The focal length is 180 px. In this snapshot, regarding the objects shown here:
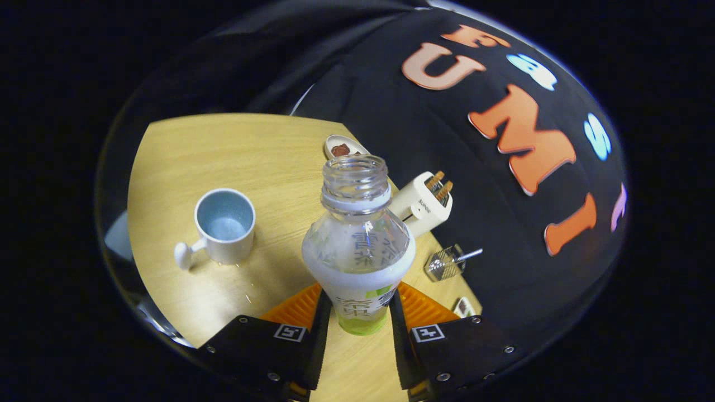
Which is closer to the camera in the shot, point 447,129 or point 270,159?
point 270,159

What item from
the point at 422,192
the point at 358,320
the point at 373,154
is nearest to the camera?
the point at 358,320

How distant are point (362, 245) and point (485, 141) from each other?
60.1cm

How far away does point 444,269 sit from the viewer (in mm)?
431

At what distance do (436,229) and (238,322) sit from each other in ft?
2.176

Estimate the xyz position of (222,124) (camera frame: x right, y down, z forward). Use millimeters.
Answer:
(-376, -255, 326)

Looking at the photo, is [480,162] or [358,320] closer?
[358,320]

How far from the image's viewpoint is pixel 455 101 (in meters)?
0.467

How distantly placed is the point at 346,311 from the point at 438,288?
1.421 feet

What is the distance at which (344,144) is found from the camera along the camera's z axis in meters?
0.583

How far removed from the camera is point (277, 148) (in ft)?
1.307

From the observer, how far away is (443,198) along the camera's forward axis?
418 millimetres

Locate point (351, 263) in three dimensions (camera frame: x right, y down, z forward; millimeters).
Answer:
(-5, 28, 76)

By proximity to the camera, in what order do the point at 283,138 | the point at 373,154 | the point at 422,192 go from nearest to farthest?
1. the point at 422,192
2. the point at 283,138
3. the point at 373,154

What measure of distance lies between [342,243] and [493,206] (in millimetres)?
598

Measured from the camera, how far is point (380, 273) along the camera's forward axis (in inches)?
3.00

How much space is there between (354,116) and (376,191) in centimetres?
82.4

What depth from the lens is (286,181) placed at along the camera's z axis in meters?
0.364

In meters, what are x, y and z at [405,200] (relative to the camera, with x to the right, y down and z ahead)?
(0.087, -0.018, 0.370)

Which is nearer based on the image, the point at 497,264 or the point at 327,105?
the point at 497,264

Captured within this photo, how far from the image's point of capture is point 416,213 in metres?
0.357

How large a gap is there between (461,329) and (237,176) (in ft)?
1.282

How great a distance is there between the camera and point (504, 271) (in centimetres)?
49.6
